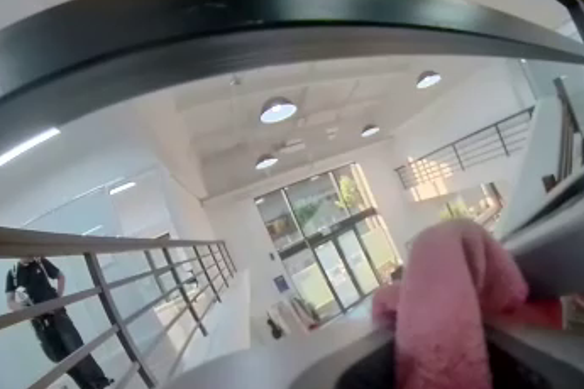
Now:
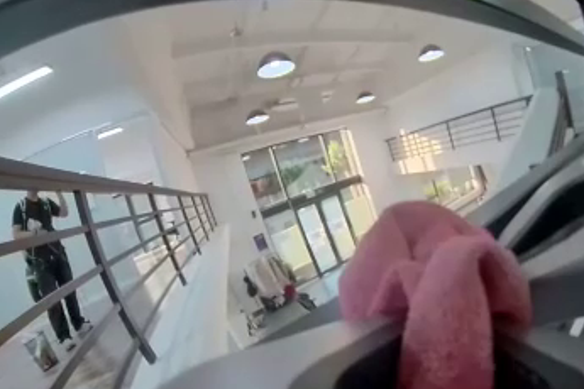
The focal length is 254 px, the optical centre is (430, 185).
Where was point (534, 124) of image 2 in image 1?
[540, 134]
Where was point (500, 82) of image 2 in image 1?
[500, 97]
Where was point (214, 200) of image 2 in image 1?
[231, 246]
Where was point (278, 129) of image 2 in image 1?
[288, 170]
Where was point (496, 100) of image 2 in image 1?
[499, 116]
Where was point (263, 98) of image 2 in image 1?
[270, 142]
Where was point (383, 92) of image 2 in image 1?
[387, 122]
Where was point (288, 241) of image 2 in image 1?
[309, 280]
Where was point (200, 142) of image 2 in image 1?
[213, 190]
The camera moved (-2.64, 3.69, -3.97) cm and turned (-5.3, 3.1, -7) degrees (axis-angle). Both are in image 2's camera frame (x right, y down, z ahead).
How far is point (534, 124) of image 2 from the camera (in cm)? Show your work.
Match in image 1: (540, 134)
Lens distortion: small
Corrected for the turn = (540, 134) rotated by (5.3, -3.1, 7) degrees = (533, 124)
Parallax in x = 533 - 534 = -1 px, too small to triangulate
Estimated depth ≈ 360.5 cm
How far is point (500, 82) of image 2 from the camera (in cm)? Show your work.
Match in image 1: (500, 97)
Lens distortion: too large to triangulate
Estimated depth ≈ 531.0 cm
